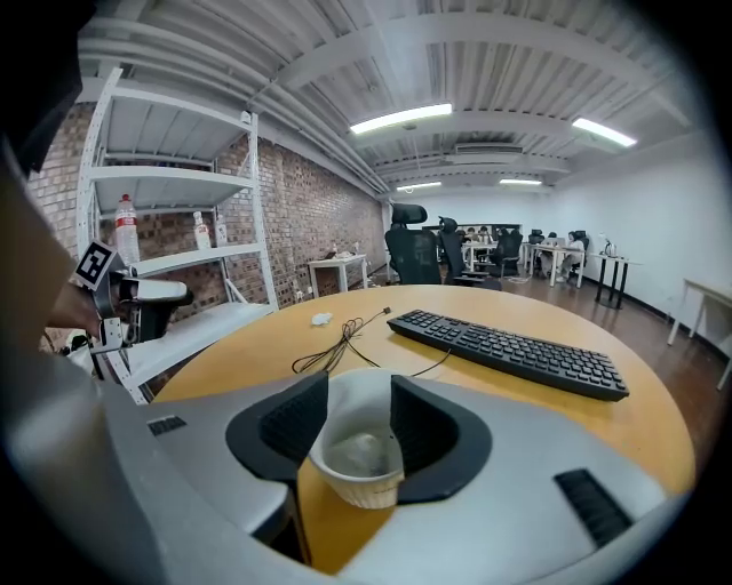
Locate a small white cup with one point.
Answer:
(368, 486)

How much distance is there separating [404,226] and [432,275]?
0.433 metres

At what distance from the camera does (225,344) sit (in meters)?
0.367

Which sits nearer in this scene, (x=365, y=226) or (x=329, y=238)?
(x=329, y=238)

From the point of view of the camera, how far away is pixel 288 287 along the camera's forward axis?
199.8 centimetres

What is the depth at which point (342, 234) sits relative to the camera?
3.143 m

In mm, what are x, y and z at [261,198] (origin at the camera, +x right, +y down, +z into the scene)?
(-1075, -986, 1538)

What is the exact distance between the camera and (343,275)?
2156 mm

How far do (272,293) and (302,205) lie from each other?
1.568 m

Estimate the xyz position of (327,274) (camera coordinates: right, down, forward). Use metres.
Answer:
(-0.570, -0.268, 2.707)

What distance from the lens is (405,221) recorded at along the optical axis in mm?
1210

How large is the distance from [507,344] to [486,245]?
12.944 feet

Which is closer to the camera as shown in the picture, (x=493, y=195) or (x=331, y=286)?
(x=331, y=286)

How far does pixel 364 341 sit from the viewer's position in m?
0.356

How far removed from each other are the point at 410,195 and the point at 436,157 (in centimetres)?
164.8

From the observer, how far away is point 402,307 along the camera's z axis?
506 mm

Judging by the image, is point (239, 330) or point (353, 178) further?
point (353, 178)

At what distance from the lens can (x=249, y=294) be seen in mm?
1533
